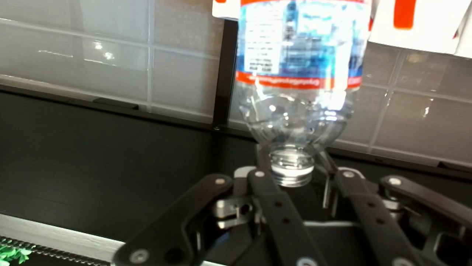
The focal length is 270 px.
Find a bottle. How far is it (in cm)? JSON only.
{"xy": [302, 36], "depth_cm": 12.1}
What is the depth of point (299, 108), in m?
0.131
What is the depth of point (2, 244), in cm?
22.0
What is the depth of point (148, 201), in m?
0.256
